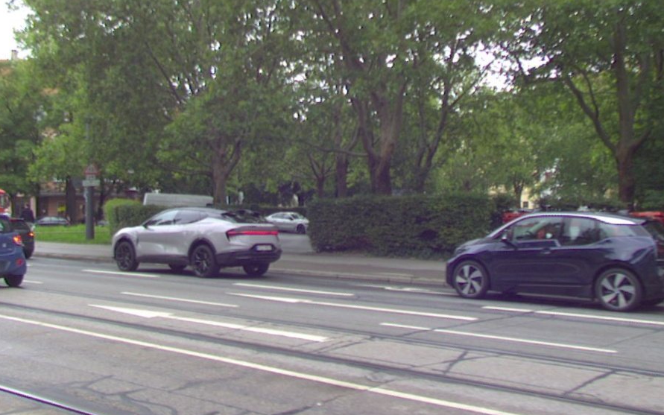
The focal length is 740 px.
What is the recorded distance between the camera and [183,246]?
694 inches

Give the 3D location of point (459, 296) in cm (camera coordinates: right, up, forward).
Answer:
(235, -161, 1392)

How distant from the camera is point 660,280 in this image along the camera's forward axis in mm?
11580

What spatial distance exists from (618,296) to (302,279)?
767 centimetres

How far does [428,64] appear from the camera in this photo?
21.2 m

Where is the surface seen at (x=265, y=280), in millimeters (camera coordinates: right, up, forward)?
(-1545, -1629, 17023)

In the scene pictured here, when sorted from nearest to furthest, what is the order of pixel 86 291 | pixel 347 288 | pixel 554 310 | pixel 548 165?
pixel 554 310 < pixel 86 291 < pixel 347 288 < pixel 548 165

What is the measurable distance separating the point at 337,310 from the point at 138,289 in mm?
4923

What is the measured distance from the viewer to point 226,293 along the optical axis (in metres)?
13.6

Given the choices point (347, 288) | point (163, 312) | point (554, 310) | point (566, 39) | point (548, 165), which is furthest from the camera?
point (548, 165)

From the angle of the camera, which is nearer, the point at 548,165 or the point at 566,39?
the point at 566,39

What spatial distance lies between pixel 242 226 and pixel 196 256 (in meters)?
1.44

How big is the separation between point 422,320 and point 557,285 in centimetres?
349

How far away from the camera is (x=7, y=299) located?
39.9 feet

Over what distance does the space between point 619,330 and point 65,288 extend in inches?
383

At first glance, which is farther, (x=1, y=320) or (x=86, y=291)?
(x=86, y=291)

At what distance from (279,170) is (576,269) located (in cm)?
4514

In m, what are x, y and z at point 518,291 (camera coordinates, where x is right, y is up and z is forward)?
(3.20, -1.41, 13.01)

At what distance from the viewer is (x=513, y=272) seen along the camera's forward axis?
13.0 m

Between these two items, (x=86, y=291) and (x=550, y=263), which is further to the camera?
(x=86, y=291)

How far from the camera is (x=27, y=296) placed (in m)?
12.5

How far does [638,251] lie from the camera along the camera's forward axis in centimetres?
1168

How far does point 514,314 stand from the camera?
11.3 meters
